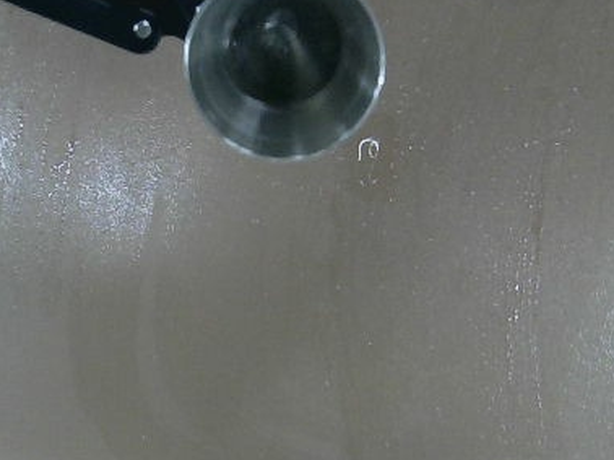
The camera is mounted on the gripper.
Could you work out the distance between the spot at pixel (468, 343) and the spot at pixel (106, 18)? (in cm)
Somewhere around 27.3 centimetres.
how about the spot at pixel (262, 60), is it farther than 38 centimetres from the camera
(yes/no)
no
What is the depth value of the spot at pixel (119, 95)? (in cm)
The depth is 40.1 centimetres.
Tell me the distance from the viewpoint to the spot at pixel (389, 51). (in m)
0.379 metres.
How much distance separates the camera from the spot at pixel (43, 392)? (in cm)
I'd say 45.3 centimetres.
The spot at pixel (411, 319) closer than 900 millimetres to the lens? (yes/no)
yes
